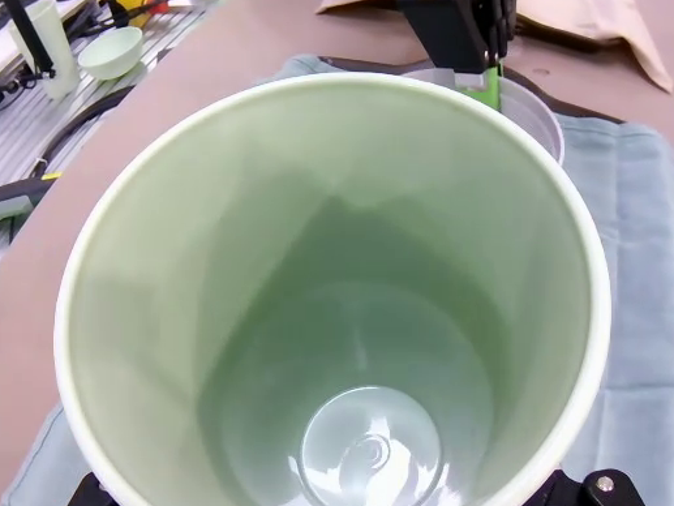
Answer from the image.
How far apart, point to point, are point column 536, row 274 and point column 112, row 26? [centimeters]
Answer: 89.7
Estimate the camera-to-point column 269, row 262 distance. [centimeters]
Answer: 13.2
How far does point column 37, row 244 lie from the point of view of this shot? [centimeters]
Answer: 30.4
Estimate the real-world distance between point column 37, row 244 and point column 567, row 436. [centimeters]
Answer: 35.8
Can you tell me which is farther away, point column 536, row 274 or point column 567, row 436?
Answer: point column 536, row 274
